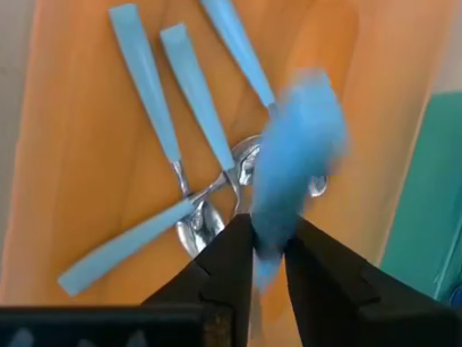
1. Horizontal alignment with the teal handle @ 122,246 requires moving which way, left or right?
left
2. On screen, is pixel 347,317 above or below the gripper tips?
below
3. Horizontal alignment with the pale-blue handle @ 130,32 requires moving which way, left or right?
left
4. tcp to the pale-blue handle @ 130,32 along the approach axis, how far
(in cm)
11.3 centimetres
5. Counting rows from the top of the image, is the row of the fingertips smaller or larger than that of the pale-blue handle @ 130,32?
larger
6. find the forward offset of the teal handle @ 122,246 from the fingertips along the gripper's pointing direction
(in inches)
3.6 inches
